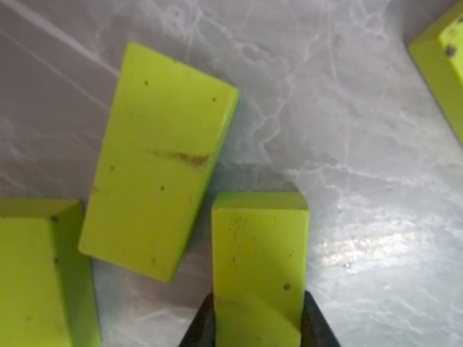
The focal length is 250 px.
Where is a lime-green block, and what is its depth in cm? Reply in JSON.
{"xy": [258, 221], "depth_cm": 7.3}
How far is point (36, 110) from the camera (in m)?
0.08
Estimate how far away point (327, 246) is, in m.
0.09
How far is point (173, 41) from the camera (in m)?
0.07
